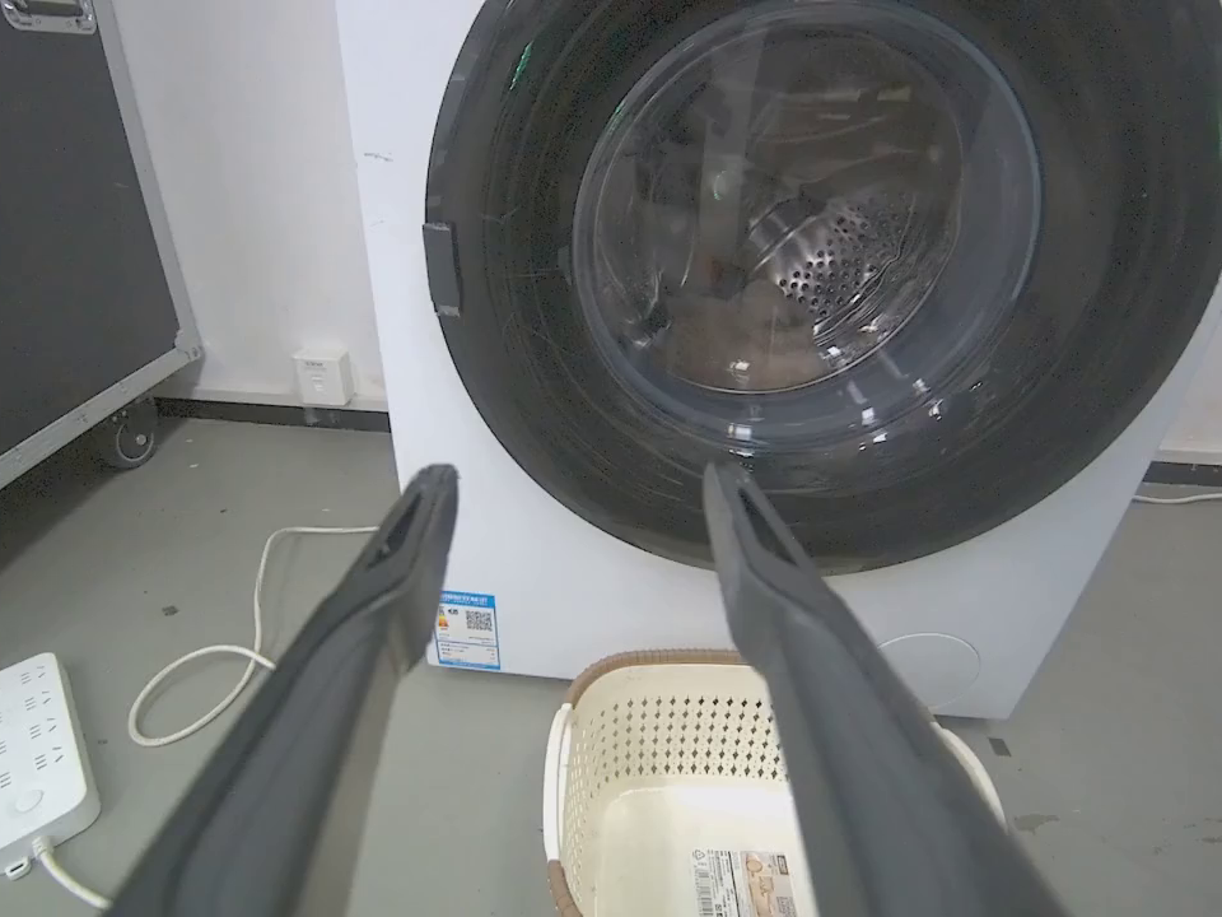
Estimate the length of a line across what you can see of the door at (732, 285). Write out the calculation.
Physical size ≈ 48.8 cm
Opposite edges: (432, 285), (1213, 285)
Size in the image = 1213 - 432 = 781 px
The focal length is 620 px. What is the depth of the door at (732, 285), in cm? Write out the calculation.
Distance from the camera = focal length × physical size / size in the image = 620 × 48.8 / 781 = 38.7 cm
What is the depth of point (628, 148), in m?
0.426
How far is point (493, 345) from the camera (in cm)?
45.3
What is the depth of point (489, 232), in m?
0.419
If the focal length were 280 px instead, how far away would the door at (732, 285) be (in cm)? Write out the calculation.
Distance from the camera = focal length × physical size / size in the image = 280 × 48.8 / 781 = 17.5 cm
